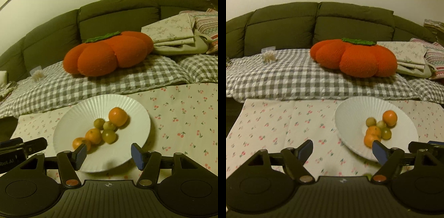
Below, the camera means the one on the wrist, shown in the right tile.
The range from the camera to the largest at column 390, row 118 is 11.6 inches.
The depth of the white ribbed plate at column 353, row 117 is 12.2 inches.
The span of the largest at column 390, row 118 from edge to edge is 1.7 inches.
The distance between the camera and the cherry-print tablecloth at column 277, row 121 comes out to 11.9 inches.
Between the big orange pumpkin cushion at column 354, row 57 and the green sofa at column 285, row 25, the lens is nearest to the big orange pumpkin cushion.
